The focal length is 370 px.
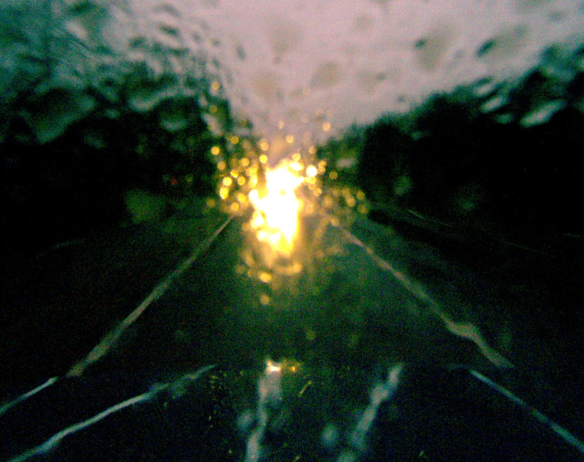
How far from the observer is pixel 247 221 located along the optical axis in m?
13.2

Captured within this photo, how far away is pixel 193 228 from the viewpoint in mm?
12660

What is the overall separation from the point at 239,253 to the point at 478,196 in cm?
1492

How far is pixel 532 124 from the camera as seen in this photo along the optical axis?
21.6m

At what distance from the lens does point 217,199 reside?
1031 inches

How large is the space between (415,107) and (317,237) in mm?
37717

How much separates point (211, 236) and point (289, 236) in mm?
2308

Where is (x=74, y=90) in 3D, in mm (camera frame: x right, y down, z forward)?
(-13572, -8592, 21479)

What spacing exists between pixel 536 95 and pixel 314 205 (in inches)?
627

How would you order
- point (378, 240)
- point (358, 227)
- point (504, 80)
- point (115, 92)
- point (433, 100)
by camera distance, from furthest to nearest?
point (433, 100) > point (504, 80) > point (115, 92) > point (358, 227) > point (378, 240)

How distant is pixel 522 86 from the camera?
2217 cm

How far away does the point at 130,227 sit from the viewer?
1367 cm

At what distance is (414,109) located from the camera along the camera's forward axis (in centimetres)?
4231

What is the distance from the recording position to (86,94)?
21002 millimetres

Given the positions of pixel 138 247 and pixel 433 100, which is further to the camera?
pixel 433 100

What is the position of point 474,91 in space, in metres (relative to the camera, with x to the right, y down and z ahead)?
(16.68, -12.81, 33.53)

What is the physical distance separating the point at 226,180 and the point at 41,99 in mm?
47652

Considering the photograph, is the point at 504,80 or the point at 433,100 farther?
the point at 433,100

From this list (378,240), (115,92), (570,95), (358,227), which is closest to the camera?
(378,240)

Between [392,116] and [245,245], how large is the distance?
38347 millimetres

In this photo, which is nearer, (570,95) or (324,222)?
(324,222)

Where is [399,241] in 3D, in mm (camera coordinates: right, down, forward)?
(2592, 232, 9324)

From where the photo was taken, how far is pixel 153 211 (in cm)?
1901
